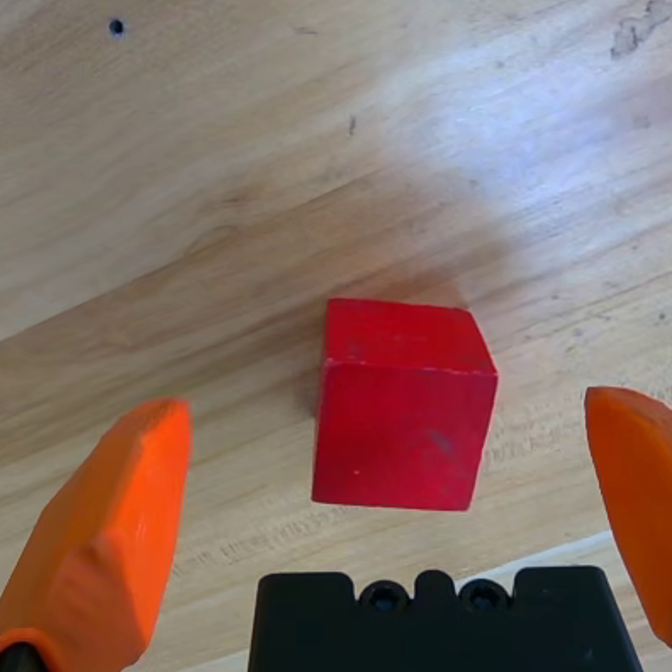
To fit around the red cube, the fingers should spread 3.9 cm.
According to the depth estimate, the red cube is 14.8 cm from the camera.
